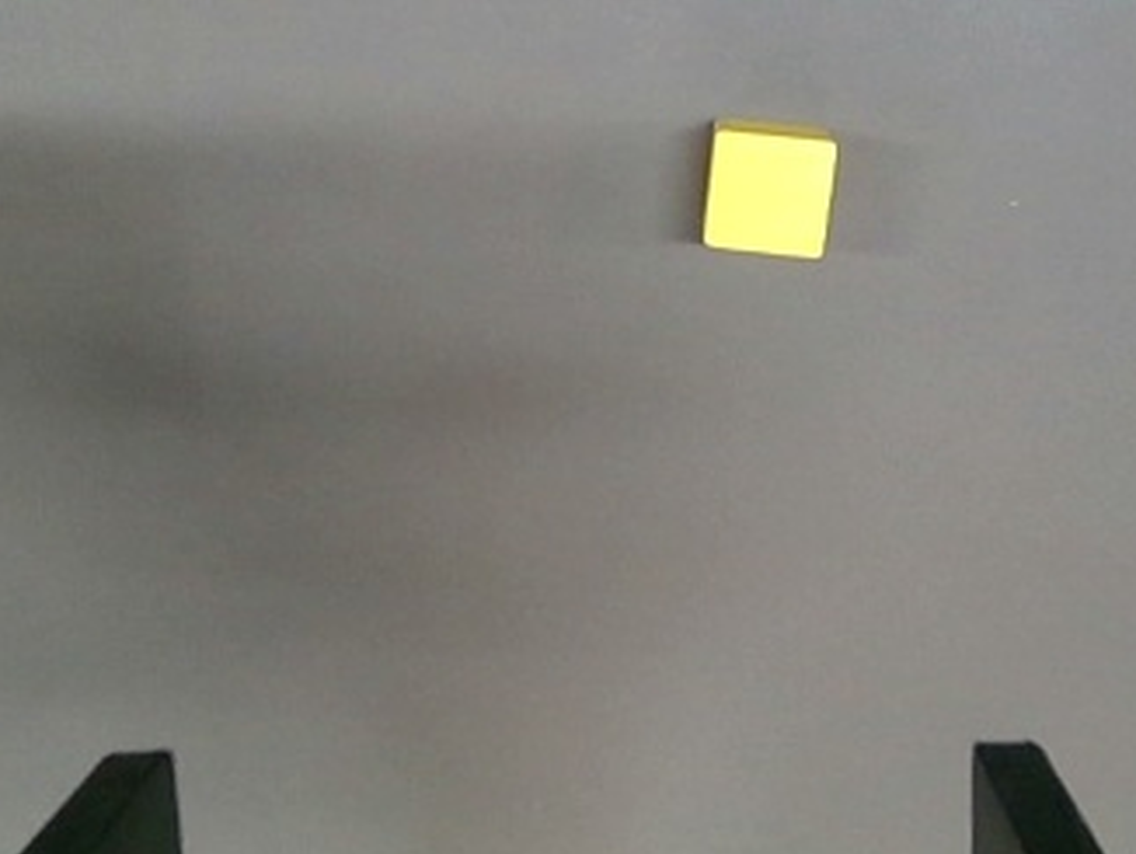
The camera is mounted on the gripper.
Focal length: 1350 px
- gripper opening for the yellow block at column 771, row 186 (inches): 1.9
